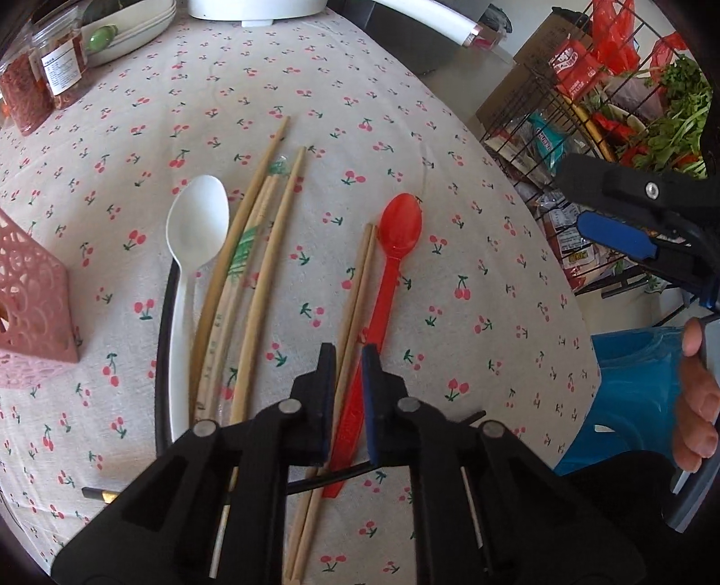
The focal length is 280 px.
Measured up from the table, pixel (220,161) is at 0 millimeters.
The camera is 141 millimeters above the table.
